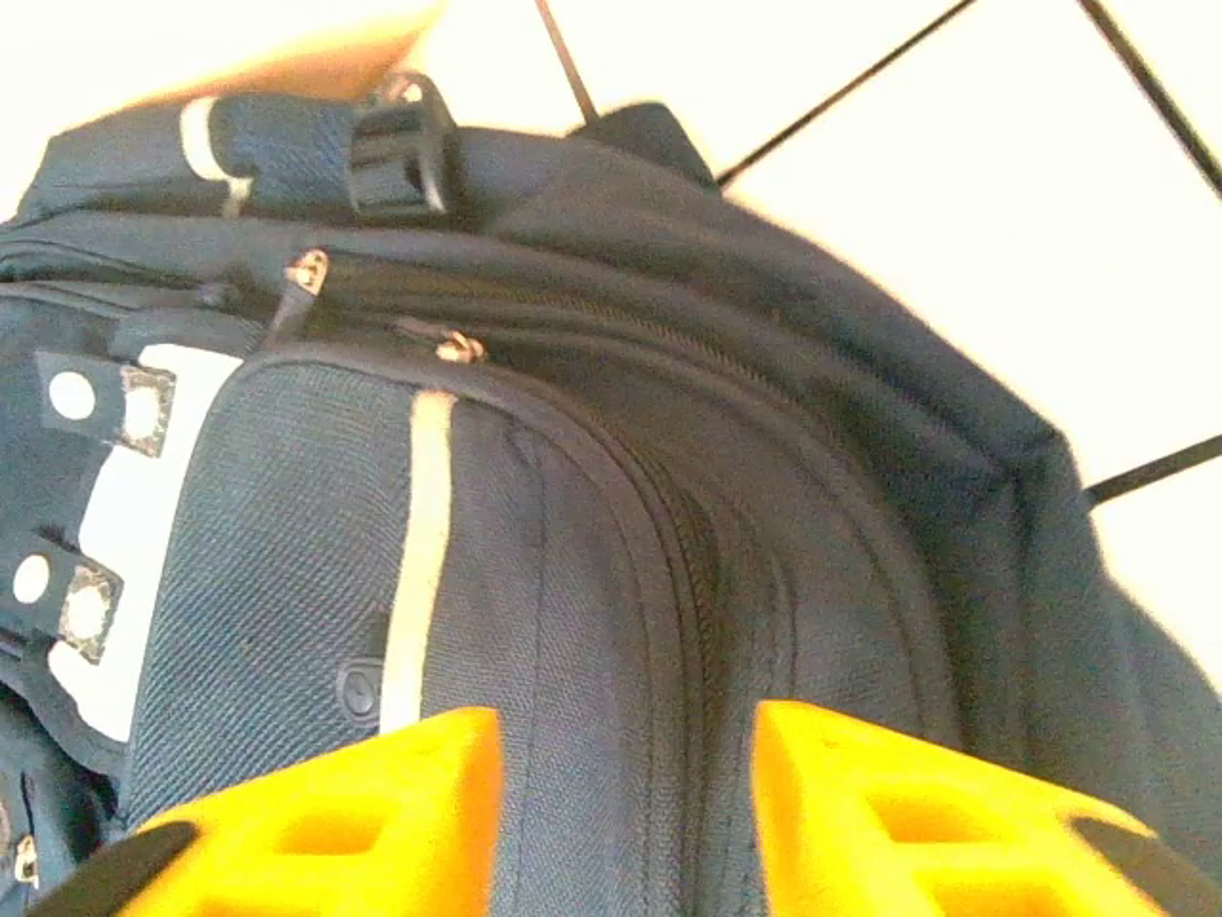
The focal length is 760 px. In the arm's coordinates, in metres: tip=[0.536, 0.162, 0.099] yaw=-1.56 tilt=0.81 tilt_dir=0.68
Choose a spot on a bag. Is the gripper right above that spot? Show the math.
Bag: at (409, 415)
Spot straight below the gripper: (765, 695)
Gap right in the picture ≈ -0.063 m
Gap up in the picture ≈ 0.054 m
Picture right, in the arm's axes = (cos(yaw), sin(yaw)) = (cos(-1.56), sin(-1.56)) = (0.011, -1.000)
Picture up, in the arm's axes = (-sin(yaw), cos(yaw)) = (1.000, 0.011)
Move = gap right × picture right + gap up × picture up = -0.063 × (0.011, -1.000) + 0.054 × (1.000, 0.011) = (0.053, 0.064) m
Goal = tip + move = (0.536, 0.162) + (0.053, 0.064) = (0.589, 0.226) m
Length of the move = √(0.053² + 0.064²) = 0.083 m
Lined up (within 0.02 m)? 0.083 ≥ 0.02, so no
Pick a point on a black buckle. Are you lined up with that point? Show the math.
Black buckle: at (401, 182)
Spot straight below the gripper: (765, 695)
Gap right in the picture ≈ -0.087 m
Gap up in the picture ≈ 0.119 m
Picture right, in the arm's axes = (cos(yaw), sin(yaw)) = (cos(-1.56), sin(-1.56)) = (0.011, -1.000)
Picture up, in the arm's axes = (-sin(yaw), cos(yaw)) = (1.000, 0.011)
Move = gap right × picture right + gap up × picture up = -0.087 × (0.011, -1.000) + 0.119 × (1.000, 0.011) = (0.118, 0.088) m
Goal = tip + move = (0.536, 0.162) + (0.118, 0.088) = (0.654, 0.250) m
Length of the move = √(0.118² + 0.088²) = 0.147 m
Lined up (within 0.02 m)? 0.147 ≥ 0.02, so no
